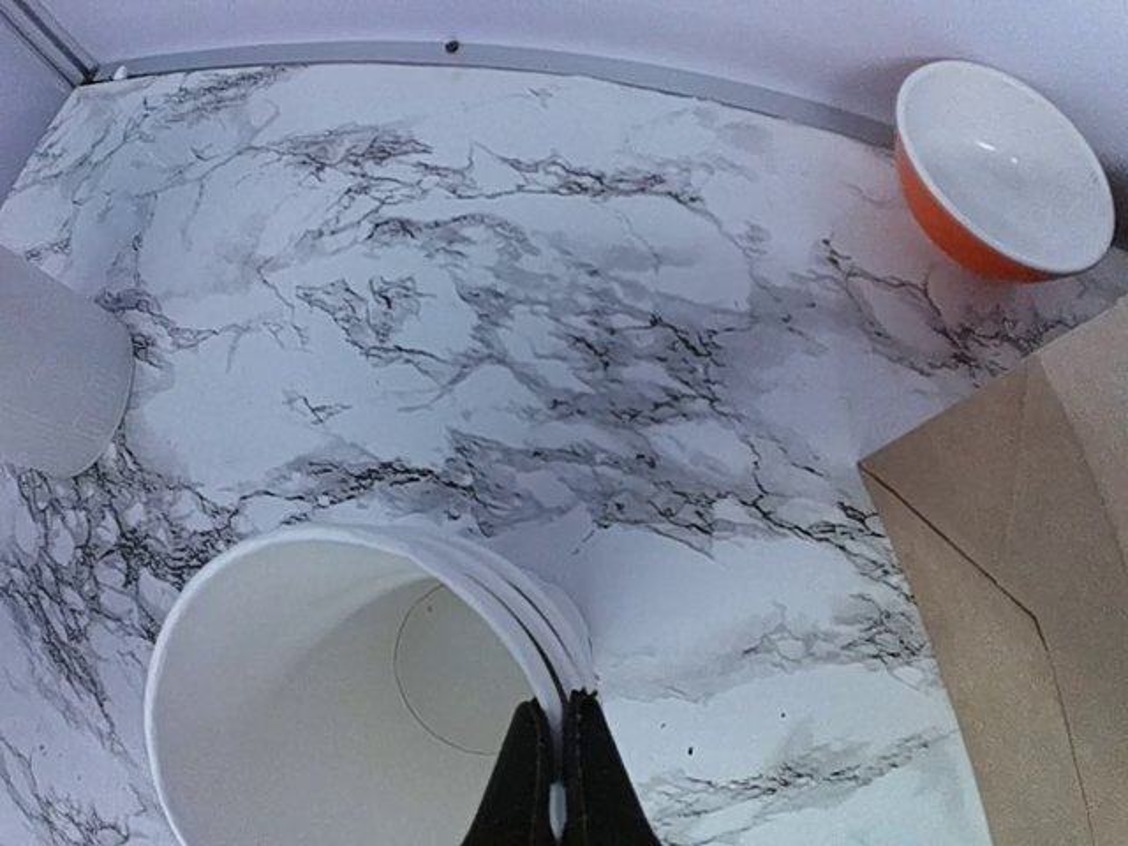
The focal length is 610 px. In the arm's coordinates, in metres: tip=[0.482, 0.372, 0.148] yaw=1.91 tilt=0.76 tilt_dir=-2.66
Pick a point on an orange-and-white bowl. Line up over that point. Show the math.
Orange-and-white bowl: at (1005, 184)
Where the gripper would land: (598, 654)
Gap right in the image ≈ 0.212 m
Gap up in the image ≈ 0.196 m
Image right, in the arm's axes = (cos(yaw), sin(yaw)) = (cos(1.91), sin(1.91)) = (-0.333, 0.943)
Image up, in the arm's axes = (-sin(yaw), cos(yaw)) = (-0.943, -0.333)
Move = gap right × image right + gap up × image up = 0.212 × (-0.333, 0.943) + 0.196 × (-0.943, -0.333) = (-0.255, 0.135) m
Goal = tip + move = (0.482, 0.372) + (-0.255, 0.135) = (0.227, 0.507) m
Length of the move = √((-0.255)² + 0.135²) = 0.289 m
Lined up before moving (within 0.02 m)? 0.289 ≥ 0.02, so no
